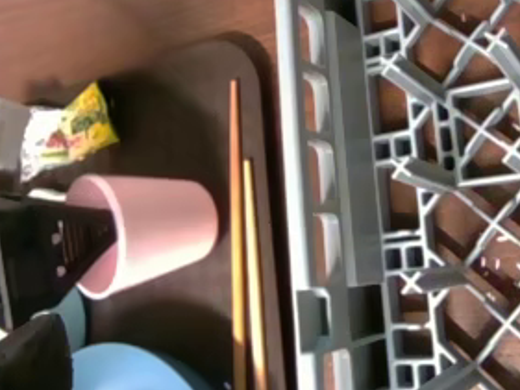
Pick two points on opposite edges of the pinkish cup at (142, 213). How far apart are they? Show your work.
Actual size ≈ 6.7 cm
Edges: (138, 177), (151, 278)
Apparent size = √((151 - 138)² + (278 - 177)²) = 102 px
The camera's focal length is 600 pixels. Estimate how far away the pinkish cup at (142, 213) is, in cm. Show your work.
Depth = focal length × actual size / apparent size = 600 × 6.7 / 102 = 39.4 cm
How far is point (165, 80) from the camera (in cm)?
48.3
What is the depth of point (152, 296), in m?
0.455
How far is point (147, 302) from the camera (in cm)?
45.7
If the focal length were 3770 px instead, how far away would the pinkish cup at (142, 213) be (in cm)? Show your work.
Depth = focal length × actual size / apparent size = 3770 × 6.7 / 102 = 247.6 cm
